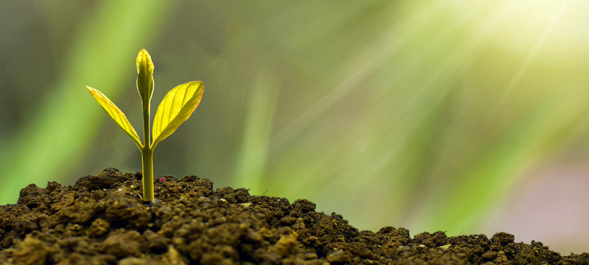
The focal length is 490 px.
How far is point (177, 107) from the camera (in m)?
0.24
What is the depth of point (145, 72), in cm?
22.7
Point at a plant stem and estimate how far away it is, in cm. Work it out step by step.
Pixel: (147, 154)
Endpoints: (146, 95), (148, 201)
Apparent span = √((148 - 146)² + (201 - 95)²) = 106 px
Actual span ≈ 5.0 cm
Distance from the camera = focal length · actual span / apparent span = 490 · 5.0 / 106 = 23.1 cm
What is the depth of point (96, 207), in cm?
21.7
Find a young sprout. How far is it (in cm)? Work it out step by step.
Pixel: (162, 118)
Endpoints: (143, 201), (148, 53)
Apparent span = √((148 - 143)² + (201 - 53)²) = 148 px
Actual span ≈ 7.0 cm
Distance from the camera = focal length · actual span / apparent span = 490 · 7.0 / 148 = 23.2 cm
